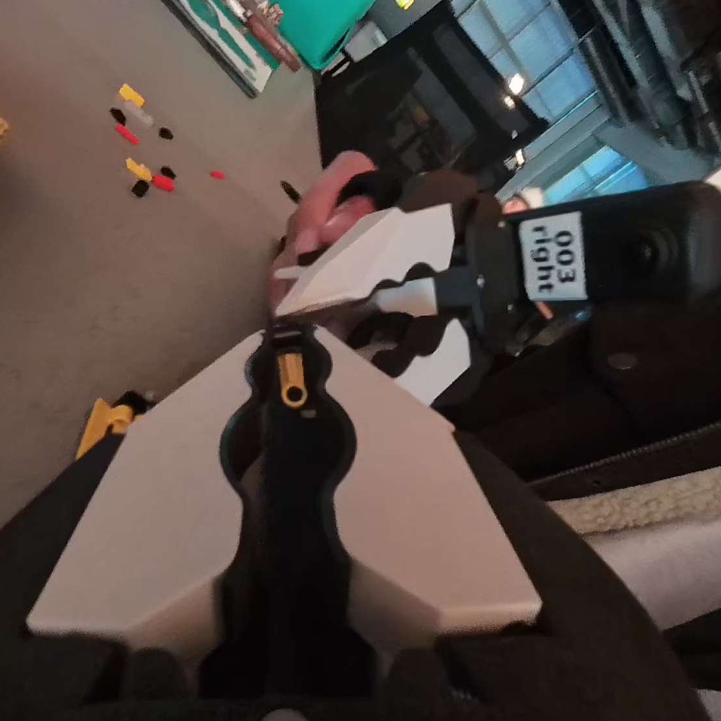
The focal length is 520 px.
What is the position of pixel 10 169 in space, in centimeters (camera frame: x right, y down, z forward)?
(-16.6, -8.9, 22.8)

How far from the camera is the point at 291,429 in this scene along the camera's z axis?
10.51 inches

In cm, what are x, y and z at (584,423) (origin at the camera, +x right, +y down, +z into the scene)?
(12.5, 3.7, 31.8)

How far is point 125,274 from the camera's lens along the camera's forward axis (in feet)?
0.833

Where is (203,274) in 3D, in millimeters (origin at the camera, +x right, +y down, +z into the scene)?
(-100, -53, 316)

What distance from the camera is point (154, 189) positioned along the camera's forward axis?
327mm

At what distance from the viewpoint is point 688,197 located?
21.0 centimetres

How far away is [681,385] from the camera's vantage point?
30.7 centimetres

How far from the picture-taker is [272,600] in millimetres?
195

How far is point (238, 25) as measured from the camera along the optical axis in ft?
3.001

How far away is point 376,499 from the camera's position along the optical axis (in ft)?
0.267

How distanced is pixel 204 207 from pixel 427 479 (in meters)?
0.339

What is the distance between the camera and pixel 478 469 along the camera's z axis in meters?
0.090
